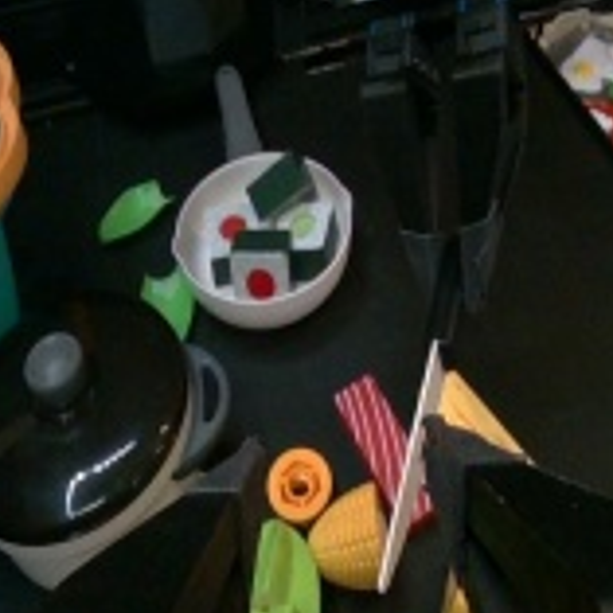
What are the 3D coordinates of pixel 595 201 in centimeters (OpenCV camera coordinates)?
(21.4, -5.9, 44.8)

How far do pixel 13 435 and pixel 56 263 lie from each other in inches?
7.26

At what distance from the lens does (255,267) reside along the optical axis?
0.388m

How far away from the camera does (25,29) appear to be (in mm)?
637

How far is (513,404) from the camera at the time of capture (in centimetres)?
35.4

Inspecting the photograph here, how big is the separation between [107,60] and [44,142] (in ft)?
0.286

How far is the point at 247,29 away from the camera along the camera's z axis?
0.589 m

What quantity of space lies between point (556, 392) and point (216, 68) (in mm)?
354

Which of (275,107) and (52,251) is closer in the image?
(52,251)

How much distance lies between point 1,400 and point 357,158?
29.8 centimetres

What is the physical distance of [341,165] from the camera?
1.601ft

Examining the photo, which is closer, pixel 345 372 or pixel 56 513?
pixel 56 513

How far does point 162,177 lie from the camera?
494 millimetres

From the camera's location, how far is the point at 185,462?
29.4cm

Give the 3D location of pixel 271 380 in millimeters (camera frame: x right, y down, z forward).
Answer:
(-21, 34, 375)

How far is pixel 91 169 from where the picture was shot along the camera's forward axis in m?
0.506

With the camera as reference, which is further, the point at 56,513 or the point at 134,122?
the point at 134,122

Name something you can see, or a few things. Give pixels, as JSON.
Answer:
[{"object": "knife", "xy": [411, 470]}]
